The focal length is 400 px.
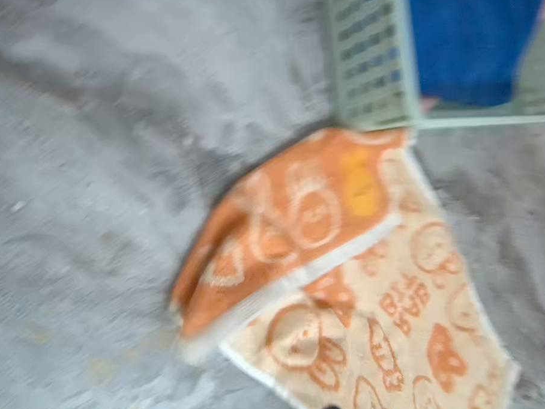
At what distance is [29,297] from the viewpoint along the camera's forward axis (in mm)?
213

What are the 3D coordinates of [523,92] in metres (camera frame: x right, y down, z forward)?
(0.303, -0.129, 0.526)

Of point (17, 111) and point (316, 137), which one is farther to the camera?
point (316, 137)

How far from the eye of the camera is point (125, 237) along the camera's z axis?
0.246 m

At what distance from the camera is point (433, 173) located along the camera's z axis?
0.442 meters

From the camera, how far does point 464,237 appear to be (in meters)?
0.472

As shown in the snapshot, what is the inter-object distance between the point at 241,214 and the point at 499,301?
377mm

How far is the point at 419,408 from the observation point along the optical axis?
1.331 feet

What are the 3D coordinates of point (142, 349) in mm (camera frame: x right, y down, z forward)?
(-83, 86, 249)

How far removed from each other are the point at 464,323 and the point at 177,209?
347mm

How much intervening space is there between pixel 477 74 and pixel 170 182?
34.8cm

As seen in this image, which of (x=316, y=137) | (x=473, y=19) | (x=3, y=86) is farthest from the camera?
(x=473, y=19)

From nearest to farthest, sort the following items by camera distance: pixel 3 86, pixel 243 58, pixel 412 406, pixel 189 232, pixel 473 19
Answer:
1. pixel 3 86
2. pixel 189 232
3. pixel 243 58
4. pixel 412 406
5. pixel 473 19

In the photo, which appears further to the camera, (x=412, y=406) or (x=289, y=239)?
(x=412, y=406)

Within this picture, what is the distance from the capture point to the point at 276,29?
0.326 meters

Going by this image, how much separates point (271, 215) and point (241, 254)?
1.62 inches

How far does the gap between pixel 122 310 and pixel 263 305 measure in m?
0.095

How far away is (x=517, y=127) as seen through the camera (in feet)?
1.828

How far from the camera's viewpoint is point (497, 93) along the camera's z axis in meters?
0.474

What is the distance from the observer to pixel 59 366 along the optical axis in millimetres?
221

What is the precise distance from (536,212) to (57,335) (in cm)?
59.6

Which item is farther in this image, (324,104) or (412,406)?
(412,406)

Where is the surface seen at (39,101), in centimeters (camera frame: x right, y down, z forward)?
(-13.5, -5.5, 21.9)
